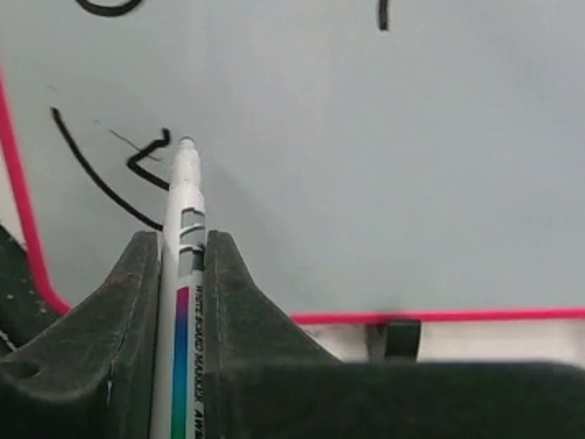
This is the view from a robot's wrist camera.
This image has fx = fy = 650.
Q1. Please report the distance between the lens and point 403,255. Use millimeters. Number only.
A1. 246

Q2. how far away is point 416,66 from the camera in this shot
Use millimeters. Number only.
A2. 196

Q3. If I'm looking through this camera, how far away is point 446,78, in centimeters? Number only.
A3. 19.9

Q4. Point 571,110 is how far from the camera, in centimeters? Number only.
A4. 21.2

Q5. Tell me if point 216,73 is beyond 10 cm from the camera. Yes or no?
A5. yes

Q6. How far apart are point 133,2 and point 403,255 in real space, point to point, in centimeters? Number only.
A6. 13.4

